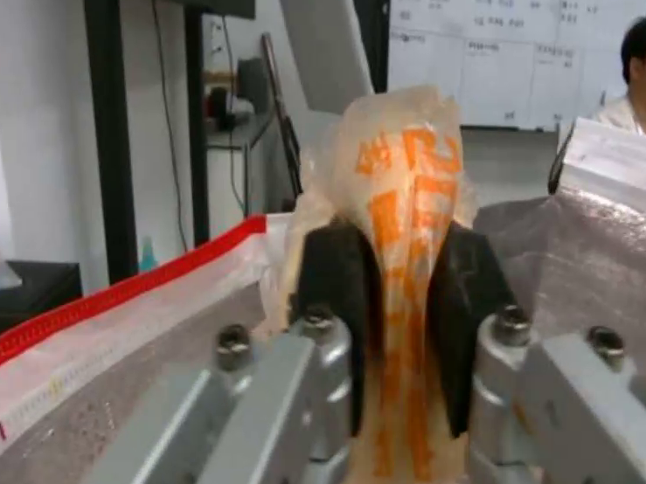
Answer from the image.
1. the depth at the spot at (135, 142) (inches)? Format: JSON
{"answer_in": 43.8}
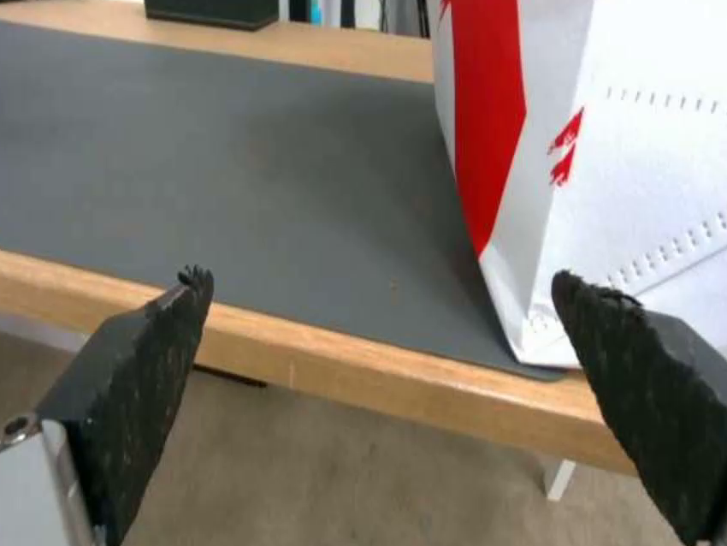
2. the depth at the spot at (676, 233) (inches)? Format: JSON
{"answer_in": 7.7}
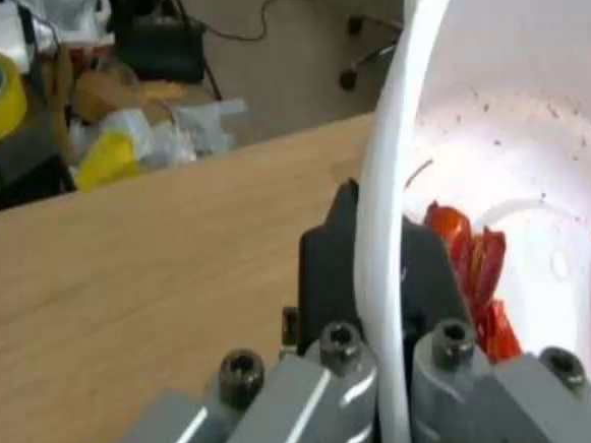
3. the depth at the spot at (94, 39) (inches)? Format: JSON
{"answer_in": 66.0}
